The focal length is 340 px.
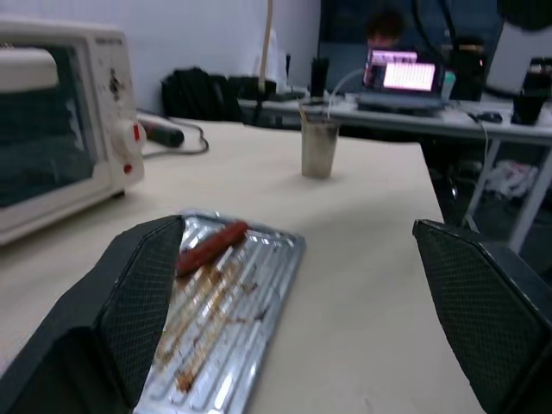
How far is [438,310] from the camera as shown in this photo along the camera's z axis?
0.089 meters

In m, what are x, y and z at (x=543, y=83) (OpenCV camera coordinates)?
(0.899, -0.422, 1.118)

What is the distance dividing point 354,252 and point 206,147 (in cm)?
40.4

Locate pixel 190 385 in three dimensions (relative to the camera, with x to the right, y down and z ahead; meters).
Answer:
(-0.050, 0.104, 0.197)

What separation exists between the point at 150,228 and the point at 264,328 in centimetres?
17.7

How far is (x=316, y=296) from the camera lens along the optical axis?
0.917 ft

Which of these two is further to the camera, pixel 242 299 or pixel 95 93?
pixel 95 93

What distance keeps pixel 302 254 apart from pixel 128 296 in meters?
0.273

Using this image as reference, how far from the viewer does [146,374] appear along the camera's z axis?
7.4 centimetres

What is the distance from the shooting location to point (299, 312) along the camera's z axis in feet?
0.858

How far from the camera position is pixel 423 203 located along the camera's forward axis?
46.8cm

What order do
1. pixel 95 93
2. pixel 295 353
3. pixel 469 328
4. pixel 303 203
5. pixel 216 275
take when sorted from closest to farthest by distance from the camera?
pixel 469 328, pixel 295 353, pixel 216 275, pixel 95 93, pixel 303 203

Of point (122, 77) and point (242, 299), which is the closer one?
point (242, 299)

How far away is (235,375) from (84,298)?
0.167m

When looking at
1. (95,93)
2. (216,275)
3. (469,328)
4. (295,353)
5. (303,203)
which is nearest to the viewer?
(469,328)

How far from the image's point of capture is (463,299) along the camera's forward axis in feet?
0.256

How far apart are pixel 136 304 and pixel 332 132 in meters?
0.486

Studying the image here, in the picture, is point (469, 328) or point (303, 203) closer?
point (469, 328)

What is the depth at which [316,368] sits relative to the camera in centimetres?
21.6

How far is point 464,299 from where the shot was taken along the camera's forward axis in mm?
78

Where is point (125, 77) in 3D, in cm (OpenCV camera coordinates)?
(-17.0, -14.9, 37.9)

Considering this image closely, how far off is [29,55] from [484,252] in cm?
30.9

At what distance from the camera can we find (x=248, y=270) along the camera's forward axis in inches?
11.90
